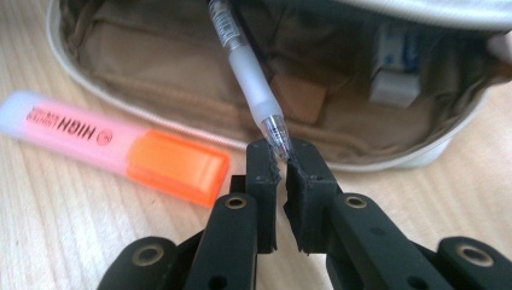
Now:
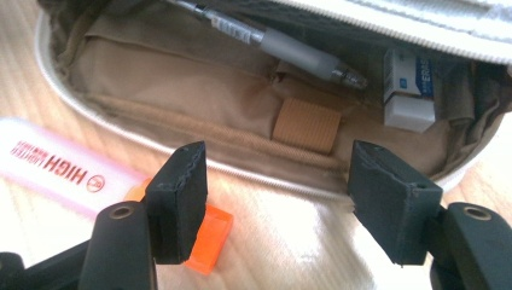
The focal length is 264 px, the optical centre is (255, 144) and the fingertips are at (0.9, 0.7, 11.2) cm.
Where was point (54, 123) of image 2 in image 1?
[64, 98]
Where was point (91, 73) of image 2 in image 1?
[97, 53]
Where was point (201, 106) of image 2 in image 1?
[196, 83]
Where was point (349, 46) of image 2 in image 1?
[340, 27]
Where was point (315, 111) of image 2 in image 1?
[302, 87]
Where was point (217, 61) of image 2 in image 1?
[213, 42]
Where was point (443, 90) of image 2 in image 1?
[430, 66]
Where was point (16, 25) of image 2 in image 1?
[31, 10]
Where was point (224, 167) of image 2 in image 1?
[215, 138]
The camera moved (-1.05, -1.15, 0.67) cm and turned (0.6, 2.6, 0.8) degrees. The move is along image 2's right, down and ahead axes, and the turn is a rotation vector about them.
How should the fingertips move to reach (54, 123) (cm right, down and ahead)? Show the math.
In image 1: (64, 98)
Lens distortion: small
Corrected for the turn = (64, 98) rotated by (-0.6, -2.6, -0.8) degrees = (45, 102)
Shift in y = 102 - 123 = -21 px
Pixels from centre = 102 - 144 = -42 px
Depth = (focal length × move down - pixels from centre × move ahead) / shift = (264 × (-1.15) - (-42) × 0.67) / (-21) = (-303.6 - (-28.14)) / (-21) = -275.46 / (-21) = 13.1 cm
Right of the camera = (x - centre x) × depth / focal length = (54 - 255) × 13.1 / 264 = -10.0 cm
Down from the camera = (y - centre y) × depth / focal length = (123 - 144) × 13.1 / 264 = -1.0 cm
From the fingertips = (right, down, depth) - fingertips = (-10.0, -1.0, 13.1) - (0.9, 0.7, 11.2) = (-10.9, -1.7, 1.9) cm
Between the fingers? no
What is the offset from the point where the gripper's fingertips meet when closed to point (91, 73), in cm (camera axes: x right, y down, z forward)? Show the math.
In image 1: (97, 53)
Lens distortion: small
Corrected for the turn = (97, 53) rotated by (-0.6, -2.6, -0.8) degrees = (80, 56)
Shift in y = 56 - 73 = -17 px
Pixels from centre = 56 - 144 = -88 px
Depth = (focal length × move down - pixels from centre × move ahead) / shift = (264 × (-1.15) - (-88) × 0.67) / (-17) = (-303.6 - (-58.96)) / (-17) = -244.64 / (-17) = 14.4 cm
Right of the camera ≈ -9.1 cm
Down from the camera ≈ -3.9 cm
From the fingertips = (right, down, depth) - fingertips = (-9.1, -3.9, 14.4) - (0.9, 0.7, 11.2) = (-10.0, -4.6, 3.2) cm
Between the fingers? no
